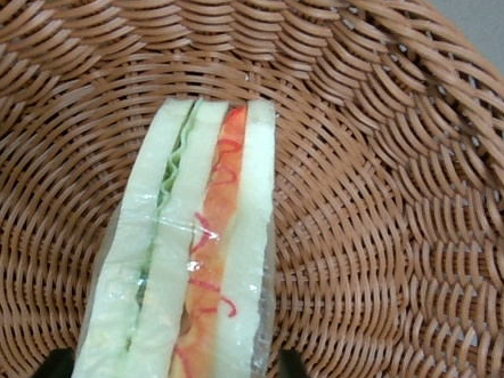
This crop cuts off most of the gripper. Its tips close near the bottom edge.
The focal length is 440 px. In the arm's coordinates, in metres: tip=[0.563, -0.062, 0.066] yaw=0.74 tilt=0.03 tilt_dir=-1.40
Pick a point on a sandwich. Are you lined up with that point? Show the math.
Sandwich: at (192, 284)
Spot straight below the gripper: (179, 364)
Error right in the picture ≈ 0.007 m
Error up in the picture ≈ 0.039 m
Picture right, in the arm's axes = (cos(yaw), sin(yaw)) = (cos(0.74), sin(0.74)) = (0.738, 0.674)
Picture up, in the arm's axes = (-sin(yaw), cos(yaw)) = (-0.674, 0.738)
Move = error right · picture right + error up · picture up = 0.007 · (0.738, 0.674) + 0.039 · (-0.674, 0.738) = (-0.021, 0.034) m
New position = tip + move = (0.563, -0.062) + (-0.021, 0.034) = (0.542, -0.028) m
Distance to move = √((-0.021)² + 0.034²) = 0.040 m
Lined up (within 0.02 m)? 0.040 ≥ 0.02, so no
